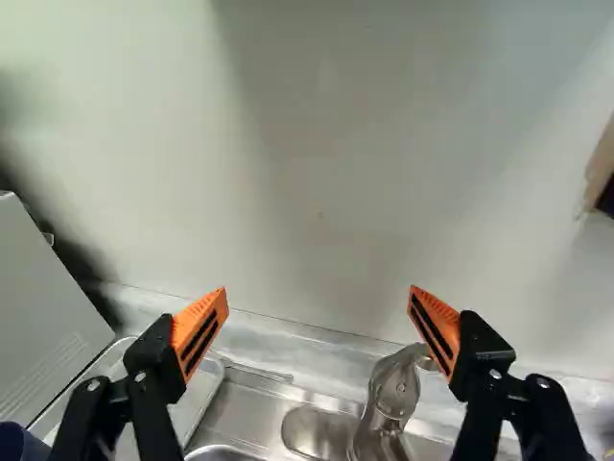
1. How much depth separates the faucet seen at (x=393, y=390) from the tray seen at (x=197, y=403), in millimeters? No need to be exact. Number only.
144
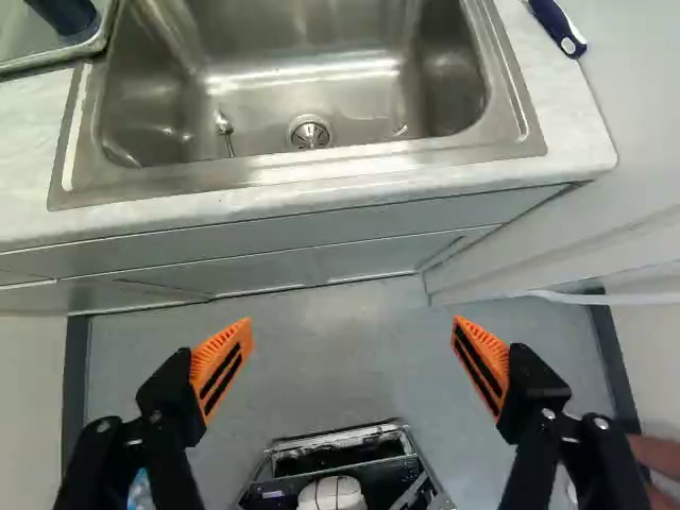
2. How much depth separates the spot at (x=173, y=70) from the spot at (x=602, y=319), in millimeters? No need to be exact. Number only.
638
